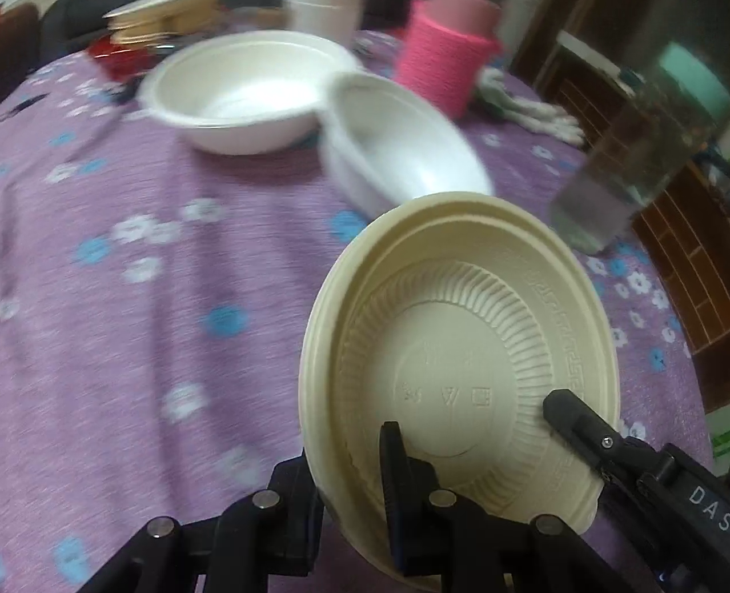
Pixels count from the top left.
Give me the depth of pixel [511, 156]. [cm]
31.2 centimeters
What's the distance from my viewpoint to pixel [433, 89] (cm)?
28.0 centimeters
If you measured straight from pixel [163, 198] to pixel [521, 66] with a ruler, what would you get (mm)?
1716 millimeters
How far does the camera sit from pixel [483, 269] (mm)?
151 millimeters
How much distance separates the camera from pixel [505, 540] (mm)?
60 millimeters
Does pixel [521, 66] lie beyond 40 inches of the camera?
yes
